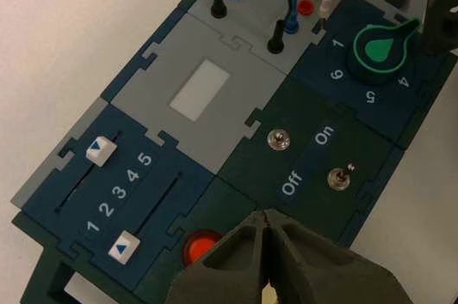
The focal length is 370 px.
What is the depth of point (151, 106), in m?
0.29
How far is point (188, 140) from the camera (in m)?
0.28
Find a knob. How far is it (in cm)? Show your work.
Position in the image: (377, 53)
Endpoints: (355, 39), (406, 57)
Span in pixels = √((406 - 355)² + (57 - 39)²) = 54 px
True span ≈ 4.1 cm
Distance from the camera = focal length · true span / span in pixels = 370 · 4.1 / 54 = 28.1 cm
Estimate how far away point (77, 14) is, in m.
0.40
